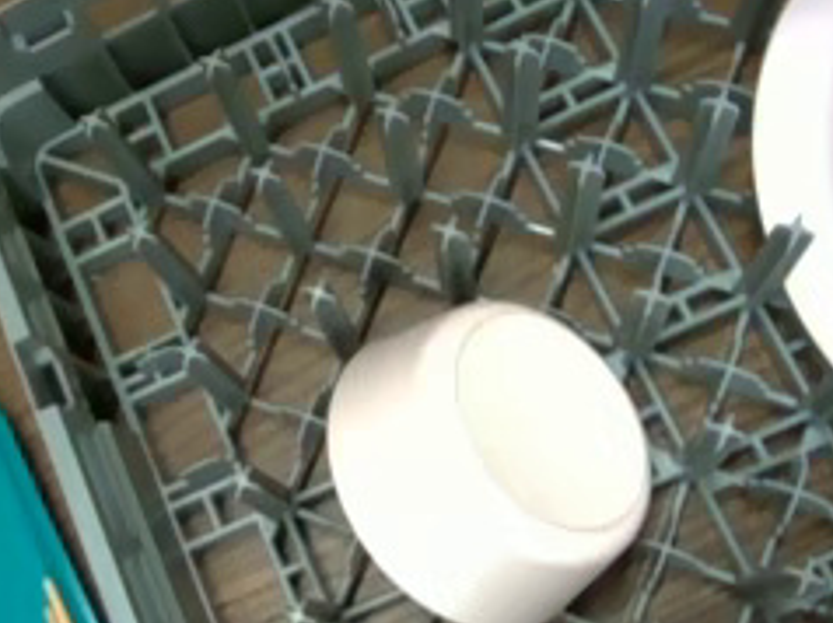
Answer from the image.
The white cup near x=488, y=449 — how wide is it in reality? ~0.109 m
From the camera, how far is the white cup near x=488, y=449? ~0.365 m
